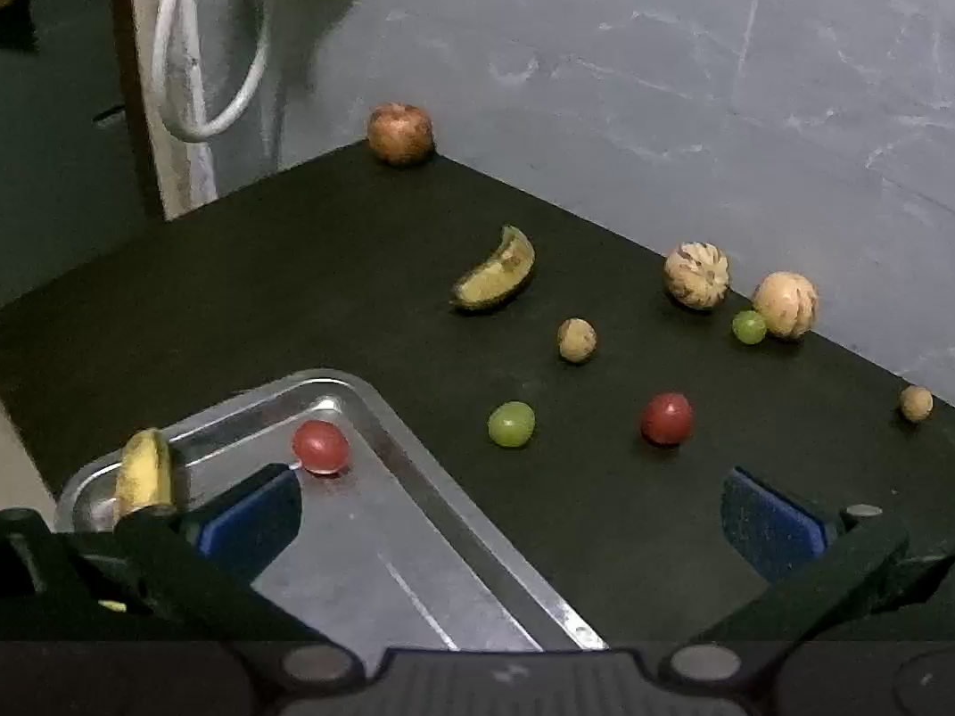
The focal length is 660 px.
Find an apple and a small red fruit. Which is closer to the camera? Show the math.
Apple: at (400, 132), depth ≈ 61.7 cm
Small red fruit: at (320, 447), depth ≈ 34.1 cm
Depths: 34.1 < 61.7
Closer to the camera: small red fruit
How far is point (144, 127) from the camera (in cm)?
78.4
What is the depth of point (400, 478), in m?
0.356
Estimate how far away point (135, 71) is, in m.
0.738
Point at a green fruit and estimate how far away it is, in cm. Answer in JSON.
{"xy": [512, 424], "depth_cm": 37.7}
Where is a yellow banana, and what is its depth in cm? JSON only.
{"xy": [144, 478], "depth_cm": 29.2}
